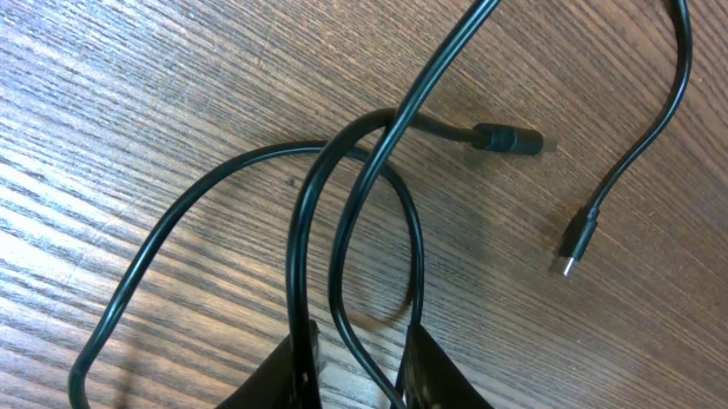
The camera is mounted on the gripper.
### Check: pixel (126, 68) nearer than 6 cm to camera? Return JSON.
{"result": false}

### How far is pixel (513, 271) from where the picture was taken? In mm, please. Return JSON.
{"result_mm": 145}

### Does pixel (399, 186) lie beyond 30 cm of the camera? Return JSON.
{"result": false}

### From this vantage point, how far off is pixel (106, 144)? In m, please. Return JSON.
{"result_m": 0.099}

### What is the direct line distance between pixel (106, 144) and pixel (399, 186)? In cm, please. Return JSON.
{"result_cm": 8.2}

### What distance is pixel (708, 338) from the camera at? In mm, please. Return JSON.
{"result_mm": 189}

